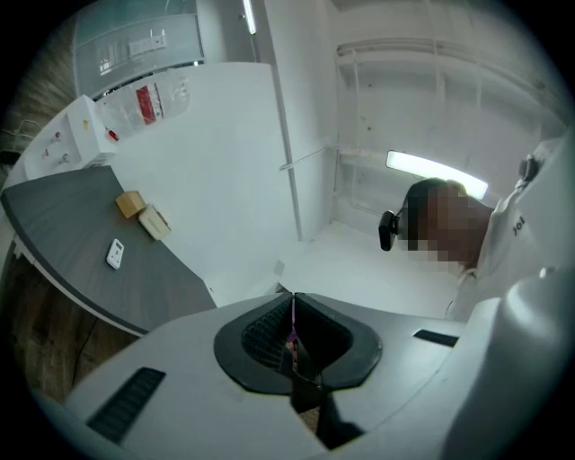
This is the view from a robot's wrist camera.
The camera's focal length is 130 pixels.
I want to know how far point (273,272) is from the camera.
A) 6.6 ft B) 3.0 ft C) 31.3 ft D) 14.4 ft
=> A
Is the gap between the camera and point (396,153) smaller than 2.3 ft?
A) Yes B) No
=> B
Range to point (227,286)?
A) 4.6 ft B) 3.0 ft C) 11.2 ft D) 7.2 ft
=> A
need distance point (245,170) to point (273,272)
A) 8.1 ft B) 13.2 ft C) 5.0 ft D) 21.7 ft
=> C
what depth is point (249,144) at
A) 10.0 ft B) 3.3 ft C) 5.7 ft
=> B
